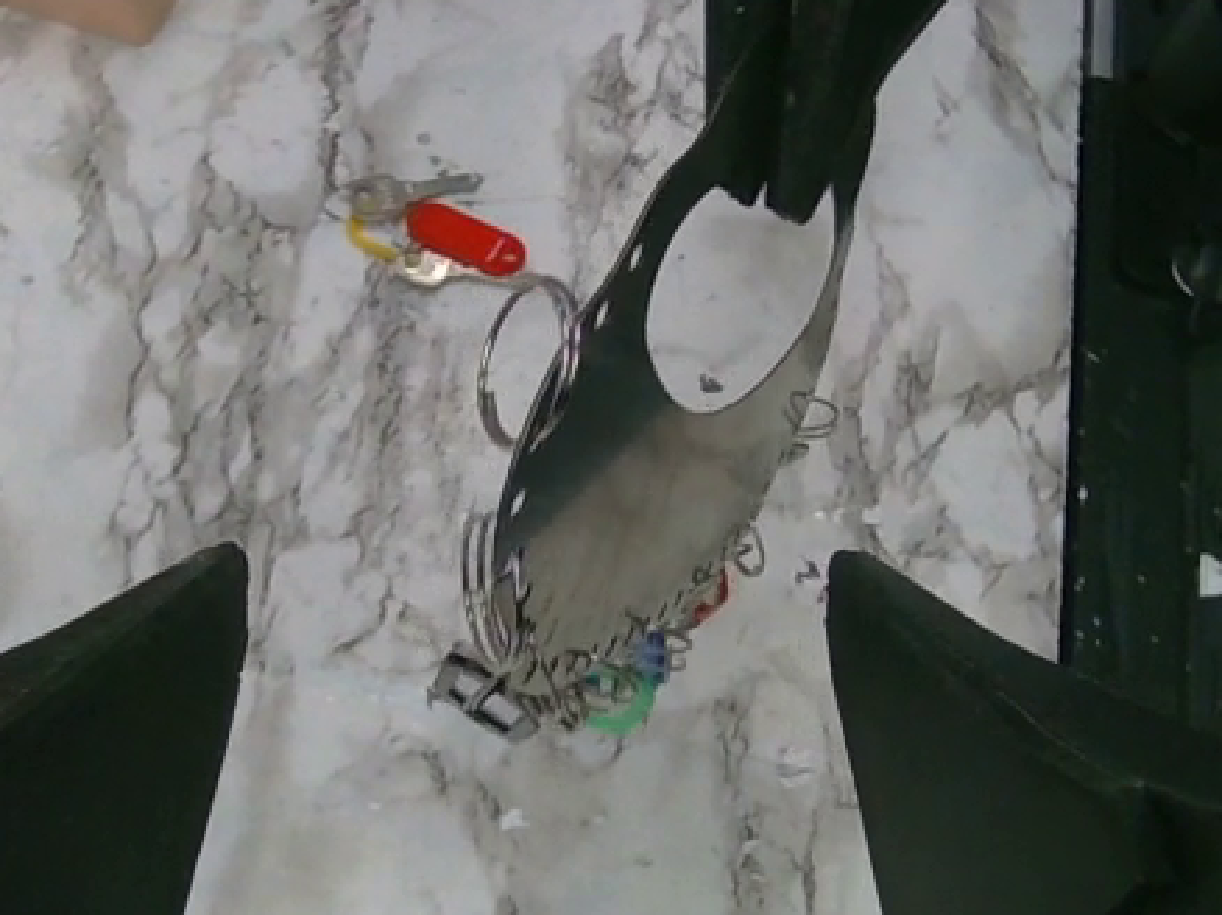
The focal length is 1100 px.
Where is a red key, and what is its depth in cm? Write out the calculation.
Position in the image: (453, 232)
Opposite edges: (408, 214), (523, 263)
Apparent span = √((523 − 408)² + (263 − 214)²) = 125 px
True span ≈ 4.9 cm
Depth = focal length × true span ÷ apparent span = 1100 × 4.9 ÷ 125 = 43.1 cm
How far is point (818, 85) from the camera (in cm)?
16.0
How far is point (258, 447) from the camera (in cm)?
38.7
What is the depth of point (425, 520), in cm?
38.3
